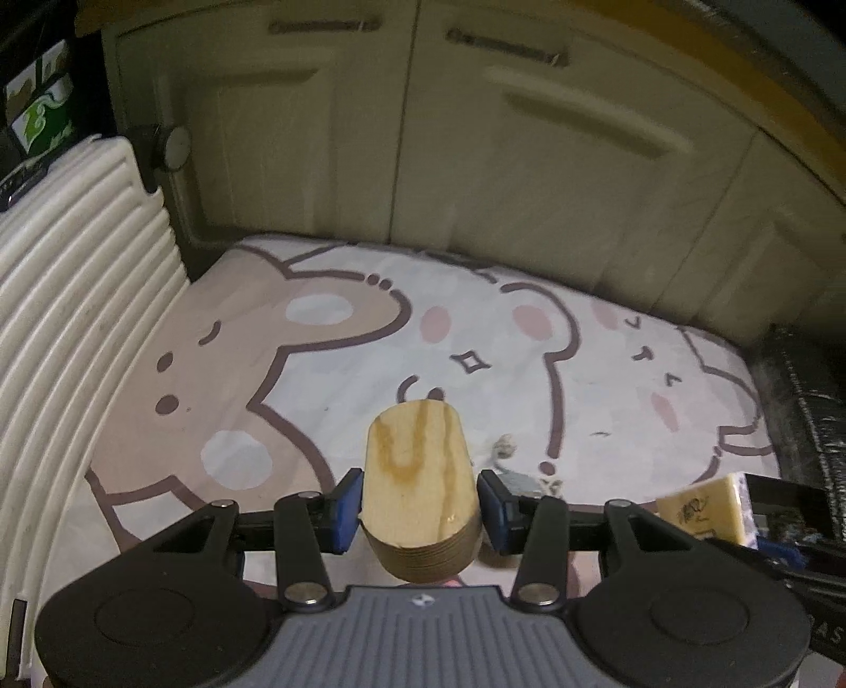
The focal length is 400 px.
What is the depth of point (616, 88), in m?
0.249
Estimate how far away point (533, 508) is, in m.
0.099
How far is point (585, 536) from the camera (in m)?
0.086
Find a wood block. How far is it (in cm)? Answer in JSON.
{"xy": [421, 519], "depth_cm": 10.9}
